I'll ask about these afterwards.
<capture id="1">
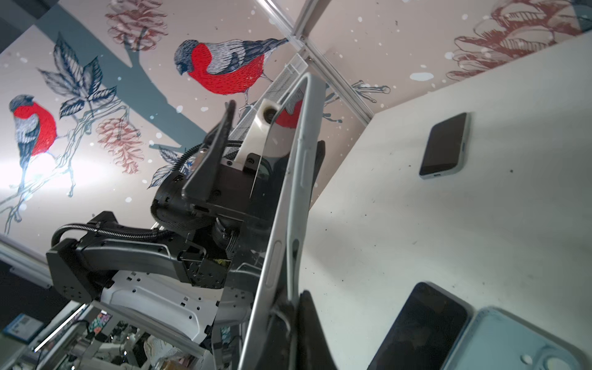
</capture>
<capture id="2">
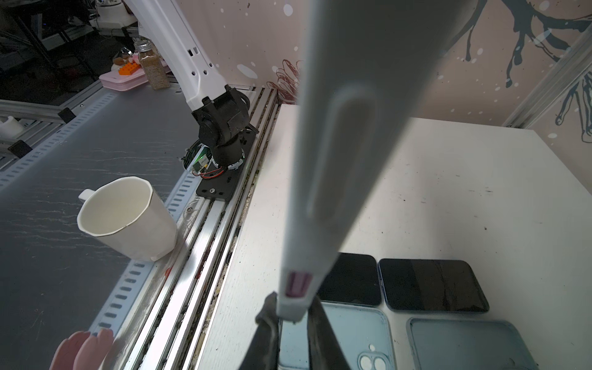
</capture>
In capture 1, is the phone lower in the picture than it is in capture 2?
no
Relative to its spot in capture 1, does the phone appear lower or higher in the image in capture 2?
lower
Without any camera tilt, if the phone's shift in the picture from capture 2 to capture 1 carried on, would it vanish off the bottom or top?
top
